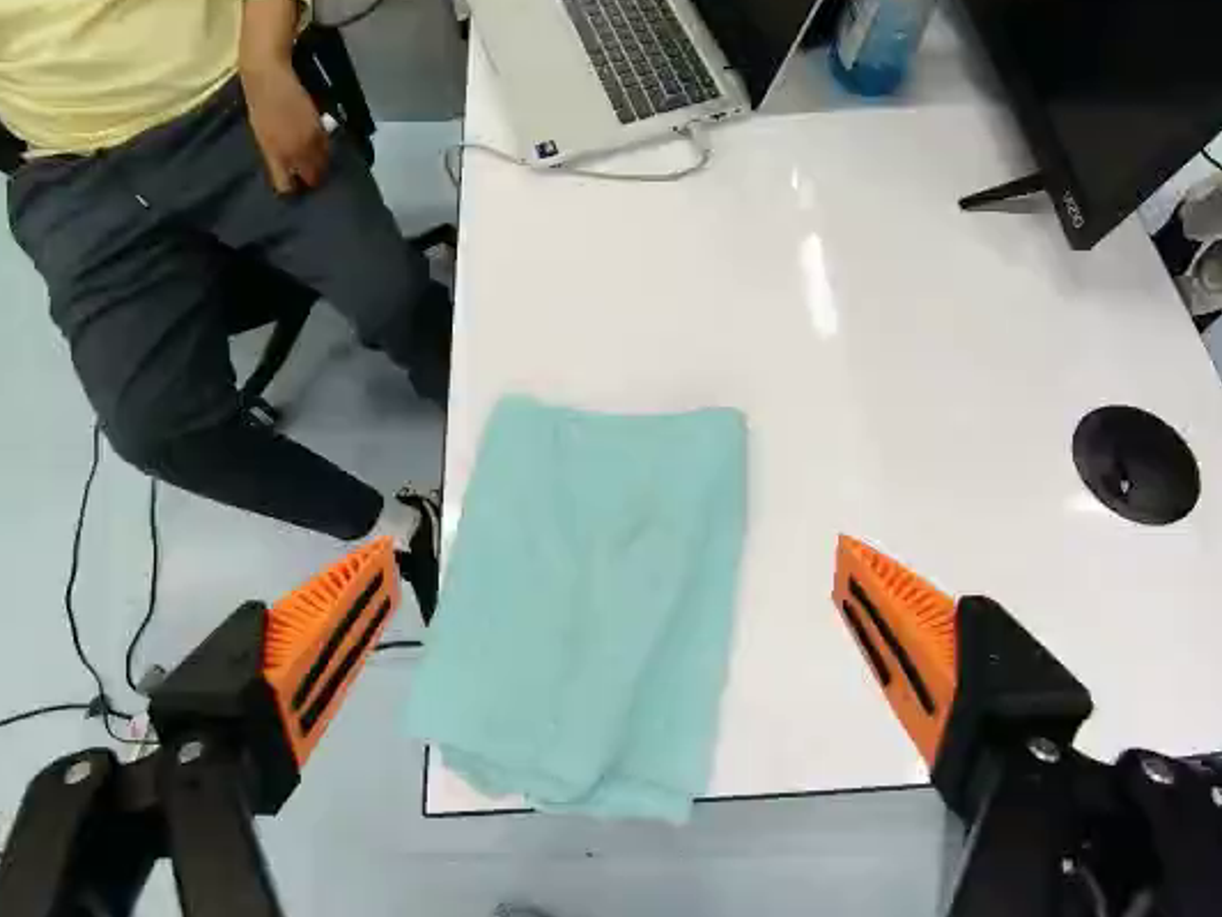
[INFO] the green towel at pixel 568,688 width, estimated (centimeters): 19
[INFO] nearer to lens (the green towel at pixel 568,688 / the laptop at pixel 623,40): green towel
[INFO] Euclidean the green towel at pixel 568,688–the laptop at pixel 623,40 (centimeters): 60
